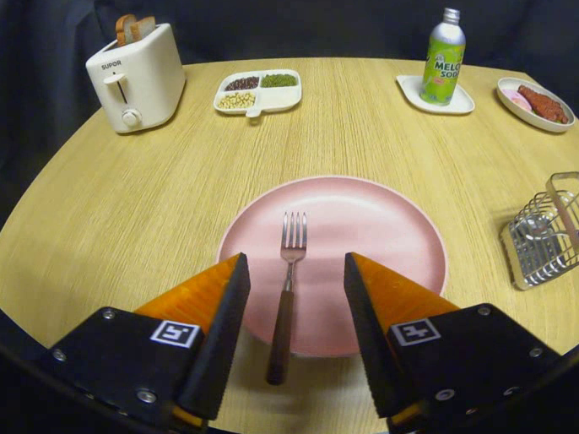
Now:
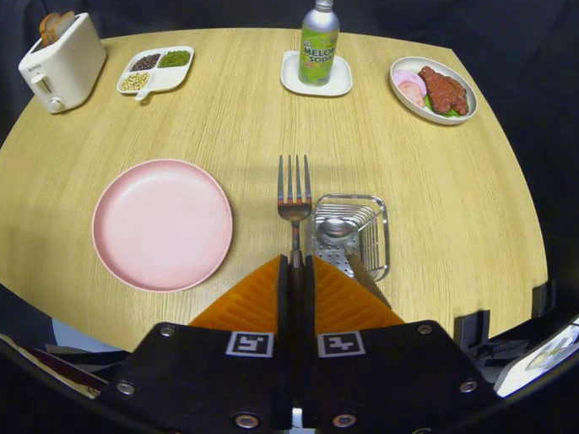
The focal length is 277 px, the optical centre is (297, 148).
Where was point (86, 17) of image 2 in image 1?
[168, 27]
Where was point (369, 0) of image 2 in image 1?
hidden
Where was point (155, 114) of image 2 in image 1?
[274, 134]
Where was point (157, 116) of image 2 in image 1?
[277, 136]
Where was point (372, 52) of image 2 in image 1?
[469, 77]
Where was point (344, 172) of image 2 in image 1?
[506, 180]
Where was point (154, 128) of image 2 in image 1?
[279, 149]
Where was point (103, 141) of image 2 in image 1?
[205, 163]
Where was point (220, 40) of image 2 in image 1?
[319, 67]
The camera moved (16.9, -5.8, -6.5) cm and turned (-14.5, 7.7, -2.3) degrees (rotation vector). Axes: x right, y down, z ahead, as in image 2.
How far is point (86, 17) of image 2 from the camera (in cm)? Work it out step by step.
Match in image 1: (168, 27)
Lens distortion: too large to triangulate
Depth ≈ 40.4 cm
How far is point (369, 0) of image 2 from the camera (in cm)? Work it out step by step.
Match in image 1: hidden, so can't triangulate
Depth ≈ 62.0 cm
